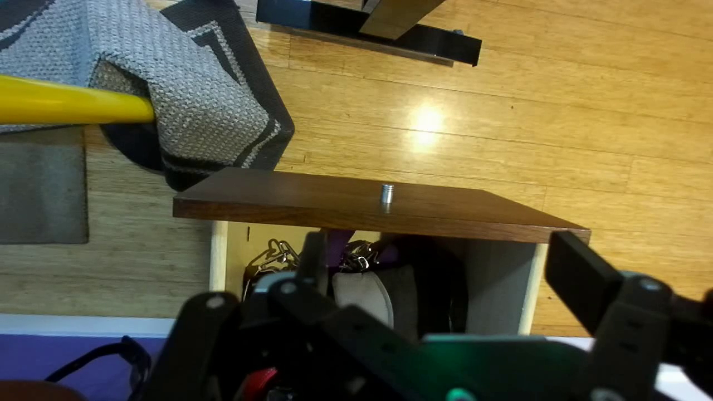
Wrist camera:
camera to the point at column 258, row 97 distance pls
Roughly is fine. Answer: ~127 cm.
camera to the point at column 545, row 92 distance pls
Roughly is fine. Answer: ~147 cm.
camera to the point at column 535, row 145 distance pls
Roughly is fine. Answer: ~151 cm.
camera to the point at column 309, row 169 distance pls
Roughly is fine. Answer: ~140 cm.
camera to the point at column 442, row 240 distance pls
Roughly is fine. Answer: ~55 cm.
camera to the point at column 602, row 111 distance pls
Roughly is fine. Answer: ~151 cm.
